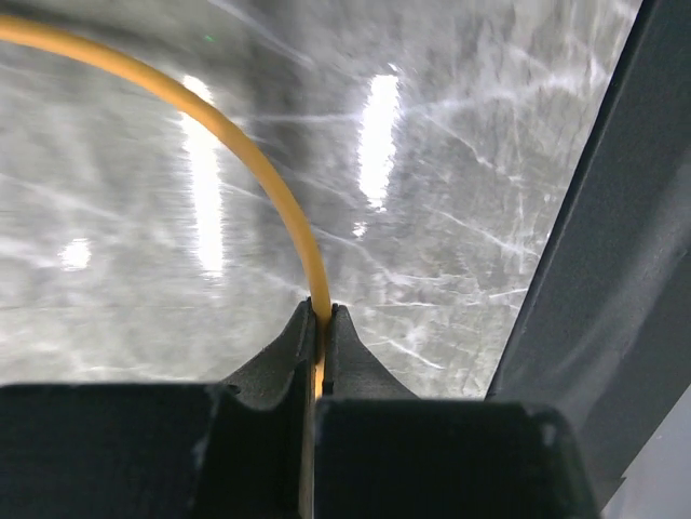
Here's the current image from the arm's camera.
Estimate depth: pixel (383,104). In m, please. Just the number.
0.14

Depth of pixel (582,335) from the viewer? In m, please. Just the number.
0.21

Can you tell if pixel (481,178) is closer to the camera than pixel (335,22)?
nope

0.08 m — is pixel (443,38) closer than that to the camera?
nope

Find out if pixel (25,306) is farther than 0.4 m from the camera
nope

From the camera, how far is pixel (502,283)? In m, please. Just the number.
0.19

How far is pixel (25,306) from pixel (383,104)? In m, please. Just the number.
0.16

